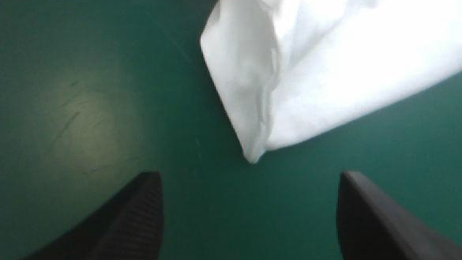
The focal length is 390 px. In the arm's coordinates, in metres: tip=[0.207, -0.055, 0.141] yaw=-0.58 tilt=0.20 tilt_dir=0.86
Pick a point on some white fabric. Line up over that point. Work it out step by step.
White fabric: at (336, 21)
Where the gripper would land: (249, 148)
Gap right in the image ≈ 0.032 m
Gap up in the image ≈ 0.053 m
Image right, in the arm's axes = (cos(yaw), sin(yaw)) = (cos(-0.58), sin(-0.58)) = (0.836, -0.548)
Image up, in the arm's axes = (-sin(yaw), cos(yaw)) = (0.548, 0.836)
Move = gap right * image right + gap up * image up = 0.032 * (0.836, -0.548) + 0.053 * (0.548, 0.836) = (0.056, 0.027) m
New position = tip + move = (0.207, -0.055) + (0.056, 0.027) = (0.263, -0.028) m
Length of the move = sqrt(0.056^2 + 0.027^2) = 0.062 m
Lined up already (within 0.02 m)? 0.062 >= 0.02, so no
